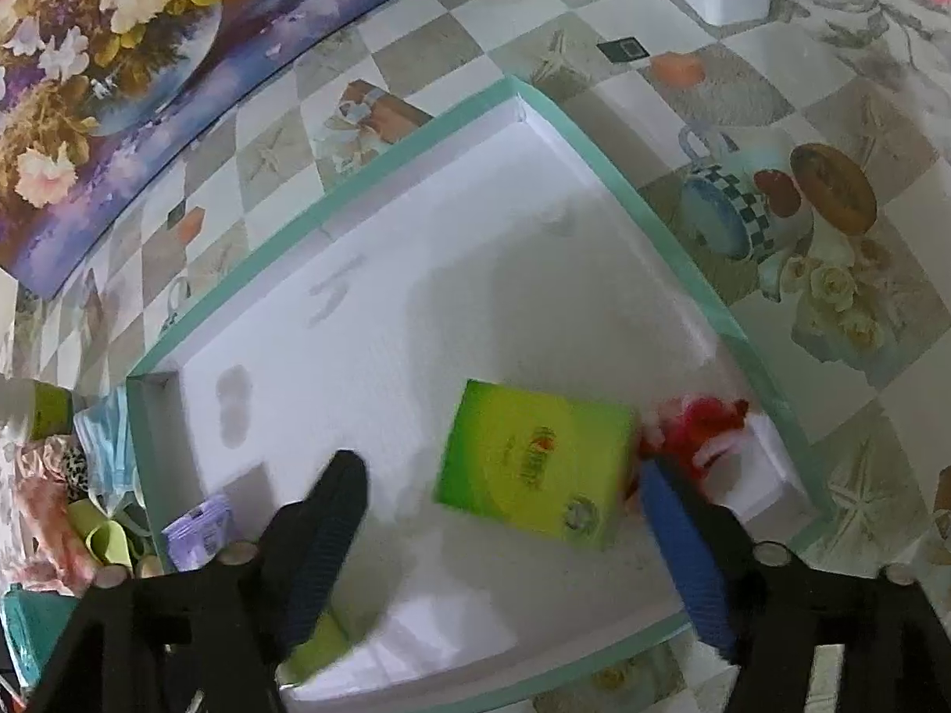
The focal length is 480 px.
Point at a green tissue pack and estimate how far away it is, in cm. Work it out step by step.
Pixel: (535, 463)
Edge pixels: (524, 530), (553, 394)
Apparent span = √((553 - 524)² + (530 - 394)²) = 139 px
True span ≈ 4.8 cm
Depth = focal length · true span / apparent span = 480 · 4.8 / 139 = 16.6 cm
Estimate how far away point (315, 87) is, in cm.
29.7
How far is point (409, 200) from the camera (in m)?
0.234
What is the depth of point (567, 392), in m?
0.186
